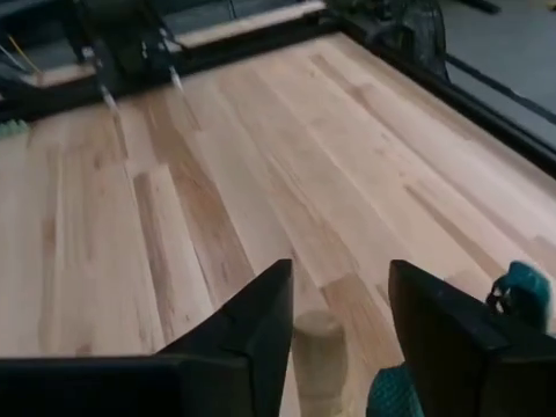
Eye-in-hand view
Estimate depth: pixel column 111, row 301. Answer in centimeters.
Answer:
I'd estimate 35.3cm.
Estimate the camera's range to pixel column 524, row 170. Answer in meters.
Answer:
Roughly 0.380m.
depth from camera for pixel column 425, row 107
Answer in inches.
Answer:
Looks like 19.2in.
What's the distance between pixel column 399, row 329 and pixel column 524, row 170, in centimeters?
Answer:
37.5cm
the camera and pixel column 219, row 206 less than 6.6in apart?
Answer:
no
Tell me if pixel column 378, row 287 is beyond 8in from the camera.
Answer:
yes
